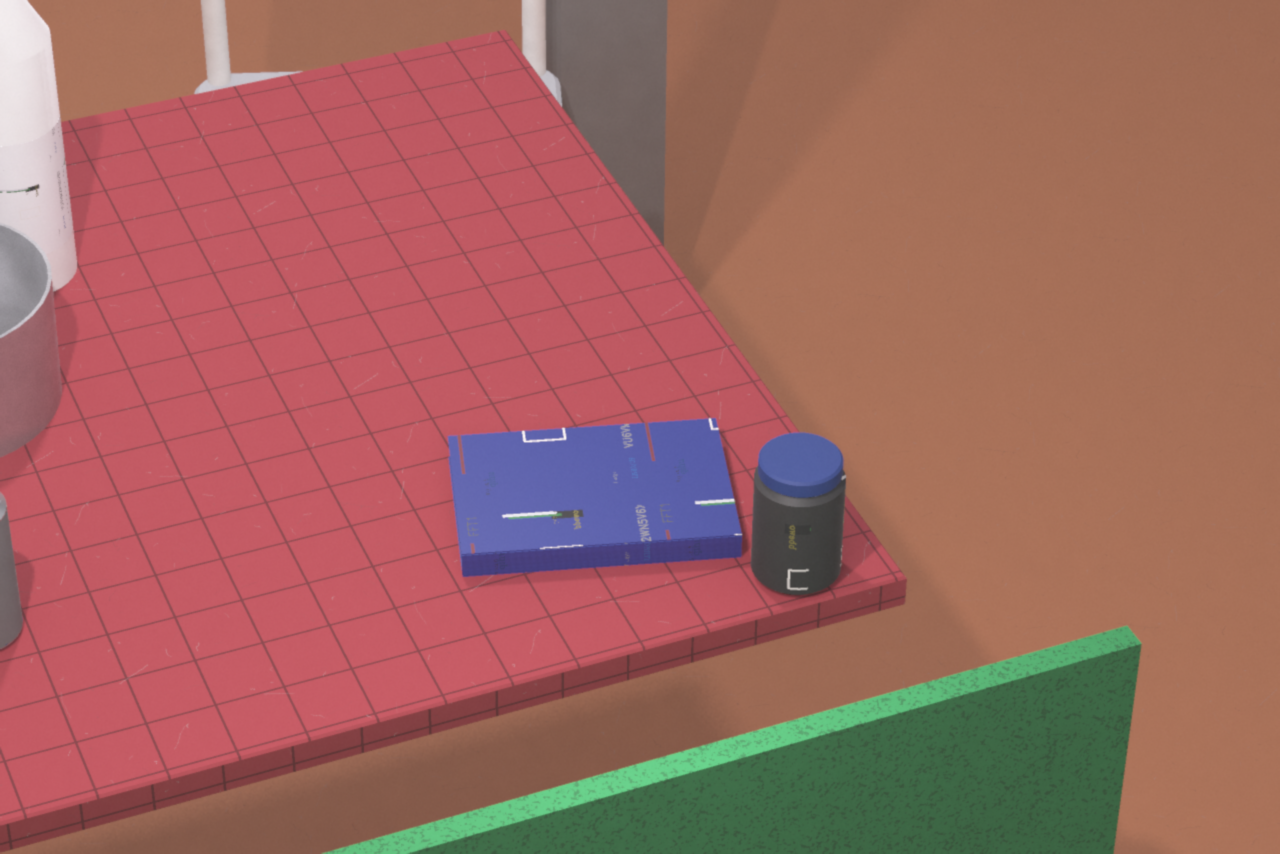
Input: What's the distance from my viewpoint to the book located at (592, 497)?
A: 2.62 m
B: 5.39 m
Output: A
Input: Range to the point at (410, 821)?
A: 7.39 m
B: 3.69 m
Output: B
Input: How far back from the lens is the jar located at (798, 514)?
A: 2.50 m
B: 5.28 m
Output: A
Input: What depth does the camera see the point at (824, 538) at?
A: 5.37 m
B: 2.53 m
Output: B
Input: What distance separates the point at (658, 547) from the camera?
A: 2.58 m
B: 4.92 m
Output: A
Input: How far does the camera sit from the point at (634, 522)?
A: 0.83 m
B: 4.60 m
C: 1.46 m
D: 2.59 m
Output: D
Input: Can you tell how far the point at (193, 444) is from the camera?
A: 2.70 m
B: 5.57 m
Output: A
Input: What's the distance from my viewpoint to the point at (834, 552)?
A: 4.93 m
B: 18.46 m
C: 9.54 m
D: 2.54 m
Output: D
